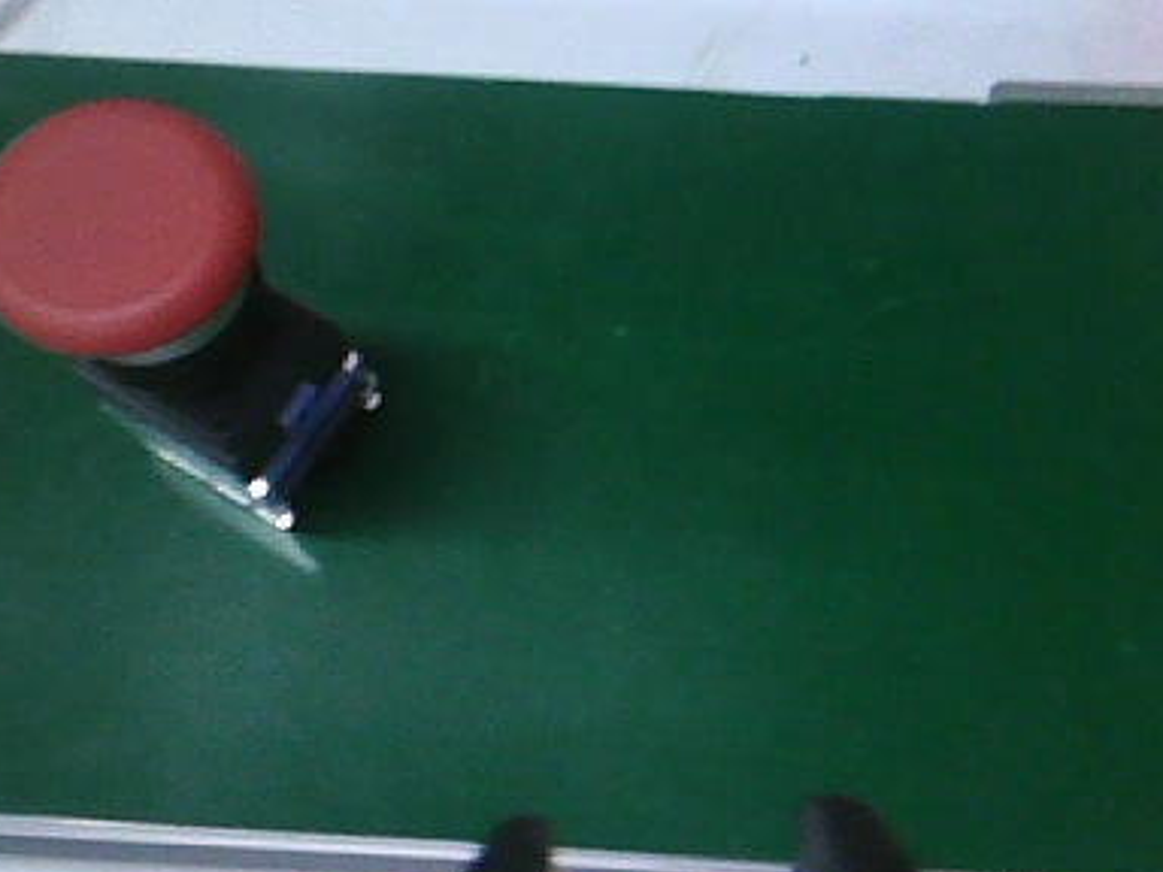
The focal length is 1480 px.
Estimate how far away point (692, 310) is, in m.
0.269
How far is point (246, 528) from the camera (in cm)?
25.8
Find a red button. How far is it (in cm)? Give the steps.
Position in the image: (116, 219)
Opposite edges: (113, 101), (113, 355)
Size in pixels = 355 - 101 = 254 px
Real size ≈ 3.4 cm
Depth = focal length × real size / size in pixels = 1480 × 3.4 / 254 = 19.8 cm
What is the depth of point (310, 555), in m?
0.256
